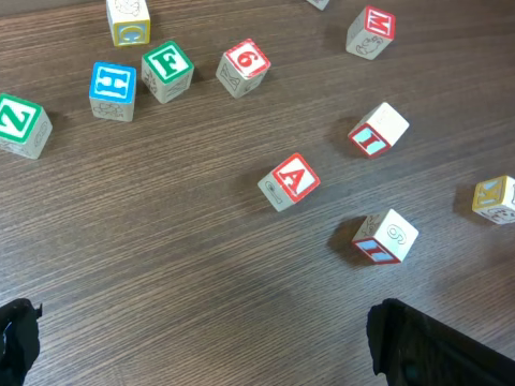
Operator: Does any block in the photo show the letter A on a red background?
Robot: Yes, one does.
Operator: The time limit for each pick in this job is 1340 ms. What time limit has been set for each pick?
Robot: The time limit for each pick is 1340 ms.
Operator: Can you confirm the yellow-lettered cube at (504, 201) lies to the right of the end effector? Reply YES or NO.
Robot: YES.
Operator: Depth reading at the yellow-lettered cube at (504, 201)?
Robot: 0.292 metres.
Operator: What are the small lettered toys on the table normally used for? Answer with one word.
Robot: Playing
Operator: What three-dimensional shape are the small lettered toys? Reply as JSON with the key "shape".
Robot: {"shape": "cube"}
